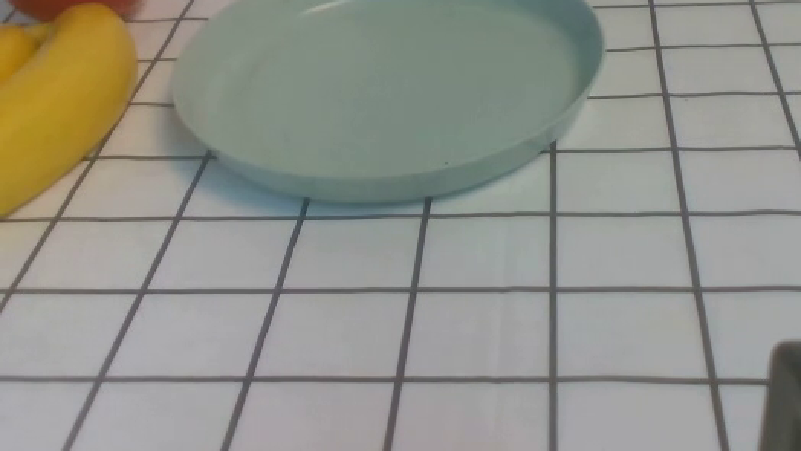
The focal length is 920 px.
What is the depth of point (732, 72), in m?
0.411
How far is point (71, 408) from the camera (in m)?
0.287
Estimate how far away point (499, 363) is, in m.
0.291
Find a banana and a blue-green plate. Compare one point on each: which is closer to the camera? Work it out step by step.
Banana: pixel (66, 98), depth ≈ 36.9 cm
Blue-green plate: pixel (378, 77), depth ≈ 41.9 cm
Compare the depths: 36.9 < 41.9
Closer to the camera: banana
